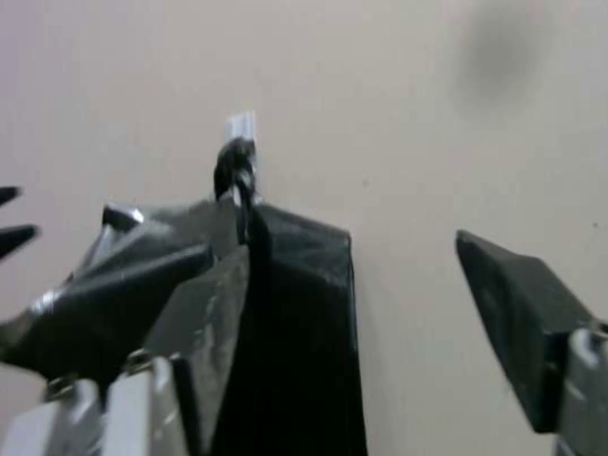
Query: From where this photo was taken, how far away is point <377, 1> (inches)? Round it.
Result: about 17 inches
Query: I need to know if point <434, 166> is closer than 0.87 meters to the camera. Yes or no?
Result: yes
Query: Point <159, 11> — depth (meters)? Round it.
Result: about 0.60 meters
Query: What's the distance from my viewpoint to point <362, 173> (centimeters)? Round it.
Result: about 41 centimeters
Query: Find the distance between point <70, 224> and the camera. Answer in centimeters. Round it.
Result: about 59 centimeters
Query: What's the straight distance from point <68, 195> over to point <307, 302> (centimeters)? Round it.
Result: about 47 centimeters
